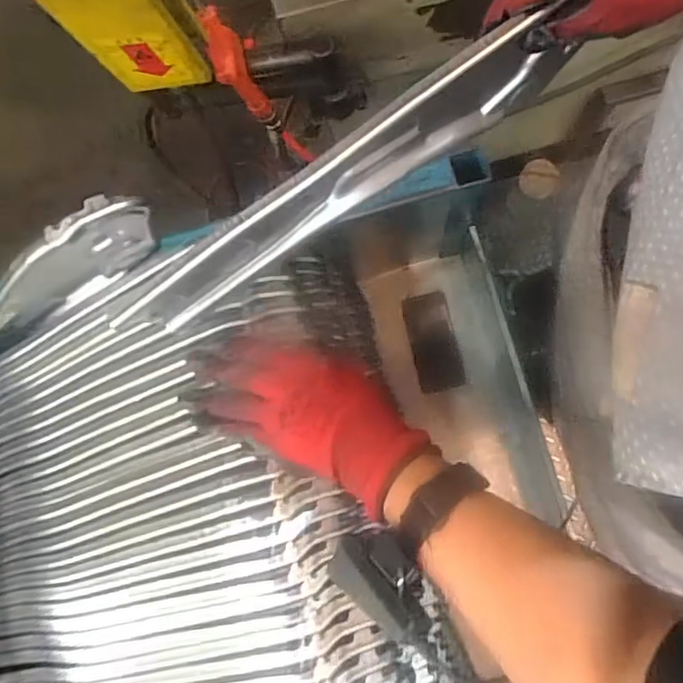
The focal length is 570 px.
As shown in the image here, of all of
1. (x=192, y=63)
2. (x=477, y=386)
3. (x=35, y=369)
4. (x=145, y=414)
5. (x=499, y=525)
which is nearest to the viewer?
(x=499, y=525)

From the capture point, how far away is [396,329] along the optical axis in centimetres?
94.3

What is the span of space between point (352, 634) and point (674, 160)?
1.348 feet

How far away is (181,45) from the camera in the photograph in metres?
0.423

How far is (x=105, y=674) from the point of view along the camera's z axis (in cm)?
56.6

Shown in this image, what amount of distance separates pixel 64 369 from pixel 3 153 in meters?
1.419

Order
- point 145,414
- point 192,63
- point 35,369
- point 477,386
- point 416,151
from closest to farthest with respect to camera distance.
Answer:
point 416,151, point 192,63, point 145,414, point 35,369, point 477,386

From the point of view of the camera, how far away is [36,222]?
5.605 feet

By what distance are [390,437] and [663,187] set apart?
10.38 inches

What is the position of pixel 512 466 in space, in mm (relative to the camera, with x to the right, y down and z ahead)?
(278, 191, 914)

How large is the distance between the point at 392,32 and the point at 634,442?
1.720 feet

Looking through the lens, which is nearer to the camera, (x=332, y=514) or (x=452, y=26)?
(x=332, y=514)

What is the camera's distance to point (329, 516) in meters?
0.478

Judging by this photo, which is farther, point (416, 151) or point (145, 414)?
point (145, 414)

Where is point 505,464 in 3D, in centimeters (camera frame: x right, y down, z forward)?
(26.7, 18.8, 91.4)

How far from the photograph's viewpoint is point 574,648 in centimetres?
28.2

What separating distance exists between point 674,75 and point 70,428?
0.561 meters

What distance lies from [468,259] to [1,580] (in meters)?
0.692

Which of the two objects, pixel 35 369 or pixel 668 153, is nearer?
pixel 668 153

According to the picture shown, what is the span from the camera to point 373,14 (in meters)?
0.534

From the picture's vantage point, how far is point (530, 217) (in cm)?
122.6

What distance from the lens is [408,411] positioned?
92.4 cm

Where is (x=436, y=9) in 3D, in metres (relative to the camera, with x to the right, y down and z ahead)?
(0.102, -0.353, 0.543)
